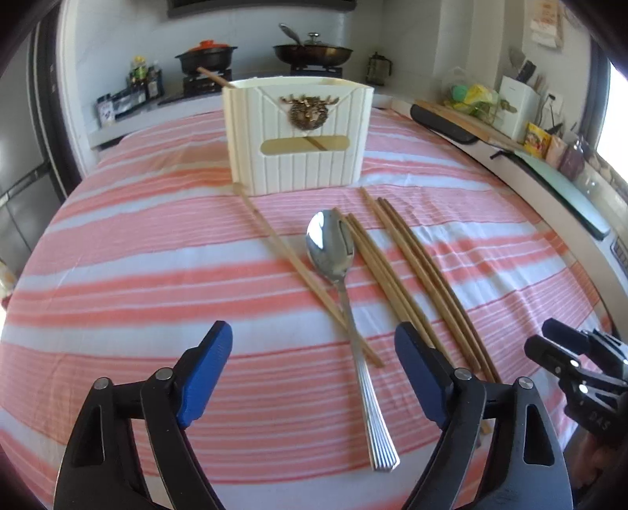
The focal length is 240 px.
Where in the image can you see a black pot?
[206,57]

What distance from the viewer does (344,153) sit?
25.5cm

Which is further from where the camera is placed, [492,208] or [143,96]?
[143,96]

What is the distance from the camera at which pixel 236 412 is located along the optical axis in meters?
0.116

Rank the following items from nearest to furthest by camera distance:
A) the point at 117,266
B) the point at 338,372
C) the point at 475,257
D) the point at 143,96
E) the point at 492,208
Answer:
1. the point at 338,372
2. the point at 117,266
3. the point at 475,257
4. the point at 492,208
5. the point at 143,96

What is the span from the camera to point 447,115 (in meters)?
0.468

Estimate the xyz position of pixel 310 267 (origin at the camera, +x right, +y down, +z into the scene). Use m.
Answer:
(-0.001, 0.006, 0.197)

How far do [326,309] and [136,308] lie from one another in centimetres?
15.3

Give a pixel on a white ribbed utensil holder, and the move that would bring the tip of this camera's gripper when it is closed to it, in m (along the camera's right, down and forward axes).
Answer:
[298, 133], offset (-0.013, -0.163, 0.093)

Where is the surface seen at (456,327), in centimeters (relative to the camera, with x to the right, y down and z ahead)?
(11.1, 5.2, 15.7)

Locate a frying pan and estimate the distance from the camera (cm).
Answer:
(312, 53), 63.4 cm

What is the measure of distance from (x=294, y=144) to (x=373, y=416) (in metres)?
0.246

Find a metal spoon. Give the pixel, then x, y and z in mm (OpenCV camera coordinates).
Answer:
[342, 290], at (23, 23, 180)

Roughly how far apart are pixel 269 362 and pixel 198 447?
0.073m

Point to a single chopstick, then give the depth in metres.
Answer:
(300, 270), 0.192 metres

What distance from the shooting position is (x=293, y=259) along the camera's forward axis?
0.200 m

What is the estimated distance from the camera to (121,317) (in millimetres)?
148

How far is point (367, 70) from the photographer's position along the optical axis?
38.65 inches

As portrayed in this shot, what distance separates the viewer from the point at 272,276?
7.41 inches

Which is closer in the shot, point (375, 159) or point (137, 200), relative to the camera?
point (137, 200)

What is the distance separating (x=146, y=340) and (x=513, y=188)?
1.931ft

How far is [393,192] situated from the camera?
28.6 centimetres
